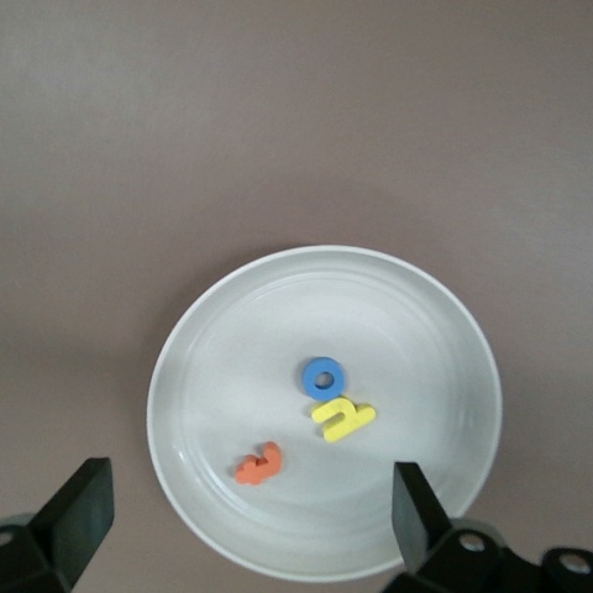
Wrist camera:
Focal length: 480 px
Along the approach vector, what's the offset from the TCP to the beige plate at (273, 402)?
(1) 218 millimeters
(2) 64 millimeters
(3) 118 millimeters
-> (3) 118 millimeters
